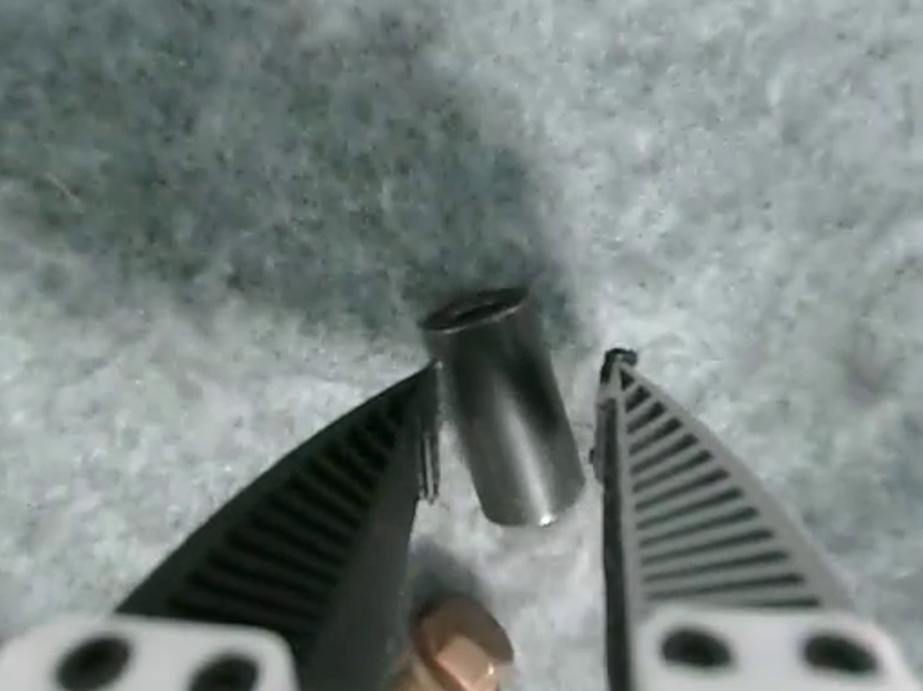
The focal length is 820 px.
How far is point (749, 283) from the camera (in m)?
0.140
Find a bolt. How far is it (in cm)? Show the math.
Pixel: (459, 653)
Opposite edges: (409, 648), (504, 683)
Span in pixels = √((504 - 409)² + (683 - 648)²) = 101 px
True span ≈ 1.6 cm
Depth = focal length · true span / span in pixels = 820 · 1.6 / 101 = 13.0 cm
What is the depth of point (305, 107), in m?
0.127
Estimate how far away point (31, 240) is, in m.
0.124
